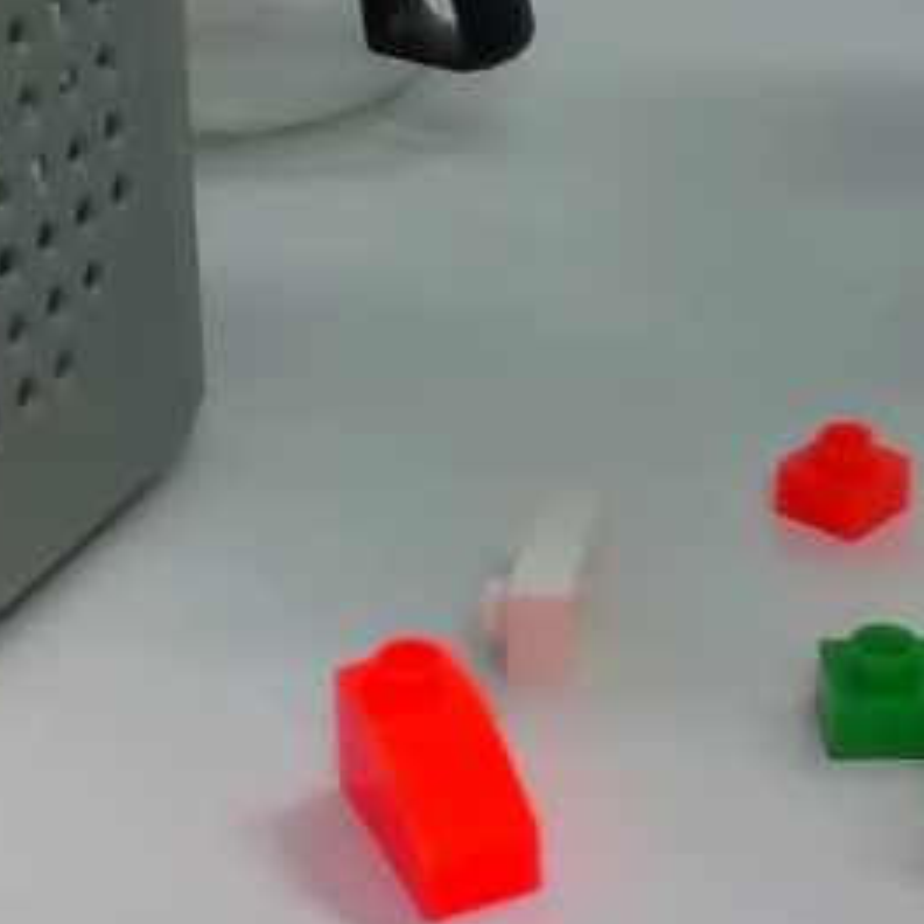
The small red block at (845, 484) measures 20 mm across.
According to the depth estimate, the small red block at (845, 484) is 341 mm from the camera.
